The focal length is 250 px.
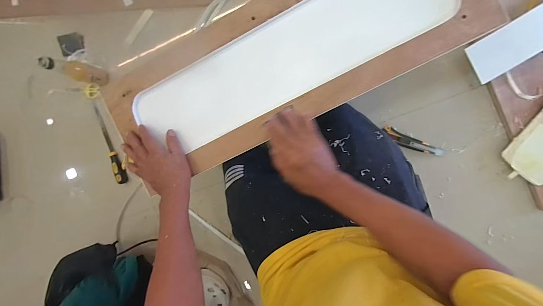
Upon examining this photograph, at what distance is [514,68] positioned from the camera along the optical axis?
642 millimetres

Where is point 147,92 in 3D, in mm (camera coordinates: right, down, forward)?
(-242, -117, 495)

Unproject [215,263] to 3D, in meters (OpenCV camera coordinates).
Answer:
(-0.172, 0.343, 0.785)

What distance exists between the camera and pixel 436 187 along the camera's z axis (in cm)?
71.0

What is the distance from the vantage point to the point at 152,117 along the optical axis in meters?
0.51

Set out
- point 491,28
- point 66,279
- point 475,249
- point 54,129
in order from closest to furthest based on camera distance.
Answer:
1. point 475,249
2. point 491,28
3. point 66,279
4. point 54,129

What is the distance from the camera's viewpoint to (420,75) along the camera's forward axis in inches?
26.04

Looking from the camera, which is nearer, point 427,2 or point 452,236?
point 452,236

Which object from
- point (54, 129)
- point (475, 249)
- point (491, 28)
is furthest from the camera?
point (54, 129)

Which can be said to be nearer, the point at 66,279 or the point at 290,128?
the point at 290,128

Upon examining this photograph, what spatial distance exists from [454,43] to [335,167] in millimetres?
285

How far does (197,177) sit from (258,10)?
0.49m

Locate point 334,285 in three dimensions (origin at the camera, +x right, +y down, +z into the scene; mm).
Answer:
(82, 173, 331)

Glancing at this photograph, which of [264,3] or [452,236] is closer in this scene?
[452,236]

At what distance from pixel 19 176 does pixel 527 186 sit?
1.55 m

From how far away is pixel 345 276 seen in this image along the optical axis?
0.34 metres

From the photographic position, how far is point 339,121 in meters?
0.58

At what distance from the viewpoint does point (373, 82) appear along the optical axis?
1.497 ft

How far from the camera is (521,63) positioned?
2.070 feet

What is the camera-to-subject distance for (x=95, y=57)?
0.80 metres

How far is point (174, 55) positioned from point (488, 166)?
831mm

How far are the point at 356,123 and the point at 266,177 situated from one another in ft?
0.78

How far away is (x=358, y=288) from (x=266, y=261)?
22.6cm
